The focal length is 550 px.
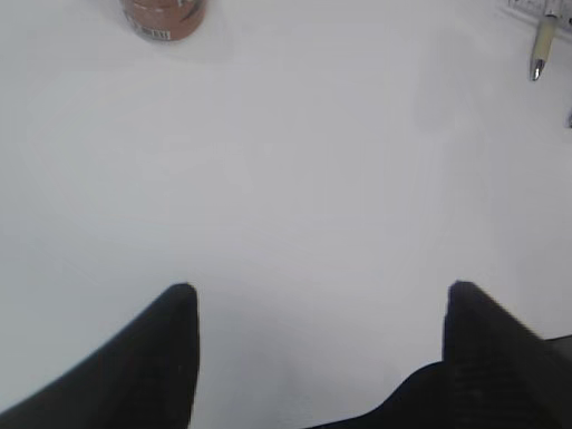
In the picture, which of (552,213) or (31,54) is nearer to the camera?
(31,54)

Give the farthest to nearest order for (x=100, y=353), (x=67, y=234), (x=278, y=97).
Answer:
(x=278, y=97), (x=67, y=234), (x=100, y=353)

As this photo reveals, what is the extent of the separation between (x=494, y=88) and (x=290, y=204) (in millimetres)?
193

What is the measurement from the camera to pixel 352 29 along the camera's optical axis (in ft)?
1.363

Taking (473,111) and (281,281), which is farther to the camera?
(473,111)

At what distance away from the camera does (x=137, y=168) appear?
37.9cm

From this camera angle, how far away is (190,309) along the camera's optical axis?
11.2 cm

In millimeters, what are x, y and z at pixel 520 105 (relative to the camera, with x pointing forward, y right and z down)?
(434, 190, -88)

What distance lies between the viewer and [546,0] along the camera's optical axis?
44.3 cm

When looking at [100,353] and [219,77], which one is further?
[219,77]

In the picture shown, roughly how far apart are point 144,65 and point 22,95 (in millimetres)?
80

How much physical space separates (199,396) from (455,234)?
0.216m

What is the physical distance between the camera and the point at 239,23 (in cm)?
40.1

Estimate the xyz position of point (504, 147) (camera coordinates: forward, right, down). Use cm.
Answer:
(42.8, 17.4, -5.3)

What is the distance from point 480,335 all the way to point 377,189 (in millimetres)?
314

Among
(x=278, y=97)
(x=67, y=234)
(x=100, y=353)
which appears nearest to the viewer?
(x=100, y=353)

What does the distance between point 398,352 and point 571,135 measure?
22.8cm

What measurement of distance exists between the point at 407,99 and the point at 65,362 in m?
0.299

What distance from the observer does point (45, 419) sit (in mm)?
74

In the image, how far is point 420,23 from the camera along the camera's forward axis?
0.425 meters

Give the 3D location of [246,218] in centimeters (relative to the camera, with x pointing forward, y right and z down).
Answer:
(38.8, -2.7, 0.3)

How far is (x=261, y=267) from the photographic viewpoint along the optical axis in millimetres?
387

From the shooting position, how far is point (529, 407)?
3.10 inches
